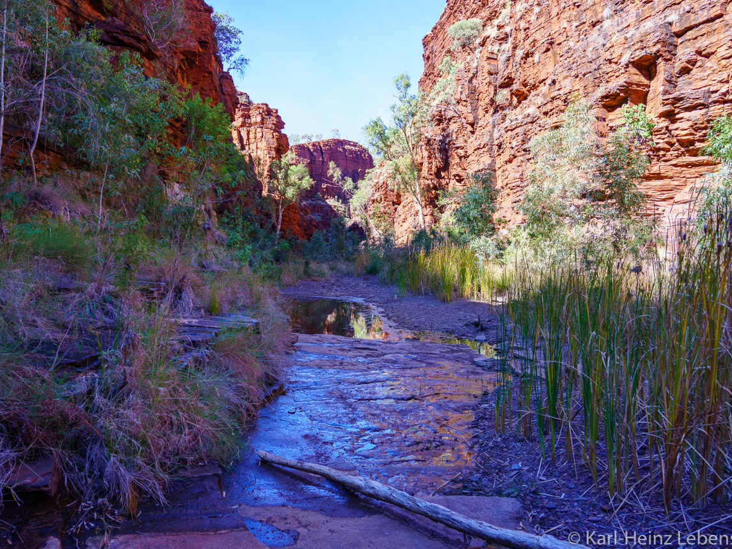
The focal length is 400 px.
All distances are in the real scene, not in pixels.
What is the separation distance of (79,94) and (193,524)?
630cm

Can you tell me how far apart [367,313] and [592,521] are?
8964 mm

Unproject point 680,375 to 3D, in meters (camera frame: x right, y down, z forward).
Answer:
(1.36, 0.43, 1.79)

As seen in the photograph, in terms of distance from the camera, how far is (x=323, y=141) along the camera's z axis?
220ft

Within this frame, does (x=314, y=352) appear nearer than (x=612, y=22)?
Yes

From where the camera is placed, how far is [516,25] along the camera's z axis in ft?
69.6

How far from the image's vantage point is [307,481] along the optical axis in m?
2.39

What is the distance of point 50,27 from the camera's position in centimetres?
560

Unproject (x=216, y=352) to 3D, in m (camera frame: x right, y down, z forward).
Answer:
(-1.34, 0.70, 3.56)

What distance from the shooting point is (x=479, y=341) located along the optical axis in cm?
682

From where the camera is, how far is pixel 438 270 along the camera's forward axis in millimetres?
11419

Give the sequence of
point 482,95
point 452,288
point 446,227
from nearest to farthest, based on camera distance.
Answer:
1. point 452,288
2. point 446,227
3. point 482,95

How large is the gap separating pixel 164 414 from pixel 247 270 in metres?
5.48

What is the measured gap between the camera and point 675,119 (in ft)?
47.5

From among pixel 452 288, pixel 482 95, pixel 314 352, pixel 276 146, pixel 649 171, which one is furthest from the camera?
pixel 276 146

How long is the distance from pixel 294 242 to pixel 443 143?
11918 millimetres

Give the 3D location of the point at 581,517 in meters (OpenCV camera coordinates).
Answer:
(0.99, 1.12, 1.89)

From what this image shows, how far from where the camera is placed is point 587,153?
11386 mm

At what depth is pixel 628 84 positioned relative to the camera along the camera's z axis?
15.2 m

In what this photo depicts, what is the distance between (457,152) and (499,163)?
4306mm

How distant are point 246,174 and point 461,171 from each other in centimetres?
1374

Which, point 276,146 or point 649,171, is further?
point 276,146

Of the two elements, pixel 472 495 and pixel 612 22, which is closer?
pixel 472 495
